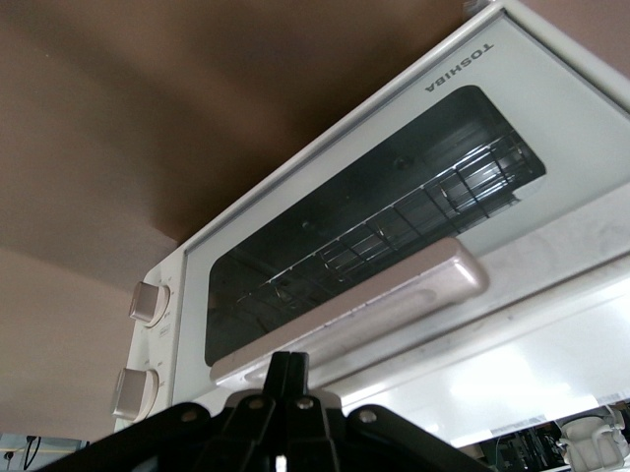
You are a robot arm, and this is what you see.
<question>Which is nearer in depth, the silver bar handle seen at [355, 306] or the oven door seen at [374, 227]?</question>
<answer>the silver bar handle</answer>
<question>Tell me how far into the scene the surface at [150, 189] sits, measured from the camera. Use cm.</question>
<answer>32.3 cm</answer>
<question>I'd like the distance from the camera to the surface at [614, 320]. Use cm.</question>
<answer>14.1 cm</answer>
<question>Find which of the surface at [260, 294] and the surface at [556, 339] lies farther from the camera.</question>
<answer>the surface at [260, 294]</answer>
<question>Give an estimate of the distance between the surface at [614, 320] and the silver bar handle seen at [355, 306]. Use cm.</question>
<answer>9.7 cm</answer>
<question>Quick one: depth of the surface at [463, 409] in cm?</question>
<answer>20.6 cm</answer>
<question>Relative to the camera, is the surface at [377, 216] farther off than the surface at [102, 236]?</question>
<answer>no</answer>
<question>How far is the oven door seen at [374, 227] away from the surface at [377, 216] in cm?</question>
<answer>0.7 cm</answer>
